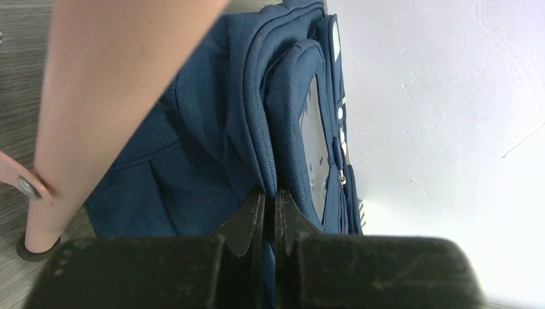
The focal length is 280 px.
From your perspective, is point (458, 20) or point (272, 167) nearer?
point (272, 167)

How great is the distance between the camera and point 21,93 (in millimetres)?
166

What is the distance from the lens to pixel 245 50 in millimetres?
134

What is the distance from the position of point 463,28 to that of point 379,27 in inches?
5.74

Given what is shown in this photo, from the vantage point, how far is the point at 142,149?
16.2cm

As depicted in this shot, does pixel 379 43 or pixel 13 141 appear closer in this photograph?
pixel 13 141

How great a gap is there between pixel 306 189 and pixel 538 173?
2.114 ft

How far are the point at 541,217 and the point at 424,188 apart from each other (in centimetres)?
22.0

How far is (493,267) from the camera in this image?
2.194 ft

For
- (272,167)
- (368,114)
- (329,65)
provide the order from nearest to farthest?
(272,167)
(329,65)
(368,114)

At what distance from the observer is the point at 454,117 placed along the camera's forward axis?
1.866 feet

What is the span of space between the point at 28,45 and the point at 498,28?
2.103 feet

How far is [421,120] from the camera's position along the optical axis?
0.600m

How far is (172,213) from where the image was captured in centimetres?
17.4

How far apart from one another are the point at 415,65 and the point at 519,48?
0.161 meters

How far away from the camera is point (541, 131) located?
1.680ft

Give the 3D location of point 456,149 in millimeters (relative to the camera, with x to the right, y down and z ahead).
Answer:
(393, -11, 593)

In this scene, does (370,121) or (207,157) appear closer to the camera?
(207,157)

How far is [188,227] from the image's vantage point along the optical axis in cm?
17.3

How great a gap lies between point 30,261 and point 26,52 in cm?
12.7

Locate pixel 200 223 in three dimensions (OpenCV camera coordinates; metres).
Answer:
(-0.044, 0.042, 0.170)

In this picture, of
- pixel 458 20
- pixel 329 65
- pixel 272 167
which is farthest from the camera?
pixel 458 20

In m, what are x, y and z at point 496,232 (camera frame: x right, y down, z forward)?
(0.512, 0.179, 0.629)
